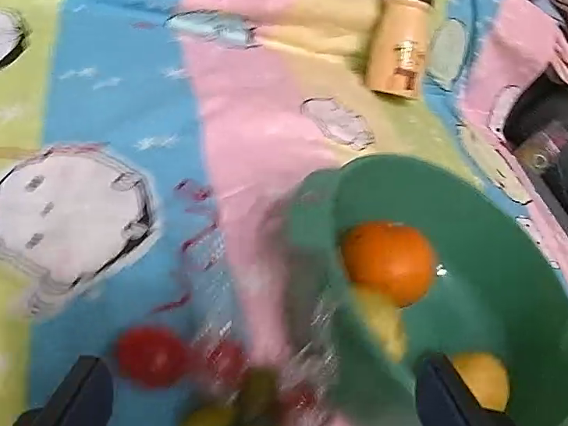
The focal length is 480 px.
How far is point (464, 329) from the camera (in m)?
0.35
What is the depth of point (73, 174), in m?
0.28
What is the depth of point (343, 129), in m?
0.45
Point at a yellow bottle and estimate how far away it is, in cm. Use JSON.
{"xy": [399, 50], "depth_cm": 52.2}
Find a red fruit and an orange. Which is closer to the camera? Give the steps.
Red fruit: pixel (152, 354), depth ~ 21.0 cm
Orange: pixel (386, 260), depth ~ 28.6 cm
Comparison: 21.0 < 28.6
Closer: red fruit
